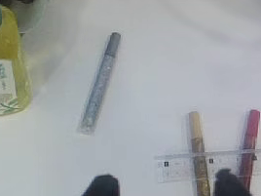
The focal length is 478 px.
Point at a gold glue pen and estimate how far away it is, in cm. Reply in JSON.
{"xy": [196, 137], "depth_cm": 53.1}
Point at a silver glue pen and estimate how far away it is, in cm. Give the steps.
Location: (100, 83)
Edge pixels: (84, 133), (117, 32)
Size in pixels = sqrt((117 - 84)**2 + (133 - 32)**2) = 106 px
Real size ~ 12.9 cm
Depth = focal length * real size / size in pixels = 478 * 12.9 / 106 = 58.2 cm
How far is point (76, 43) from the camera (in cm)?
57.0
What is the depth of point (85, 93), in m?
0.544
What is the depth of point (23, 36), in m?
0.562
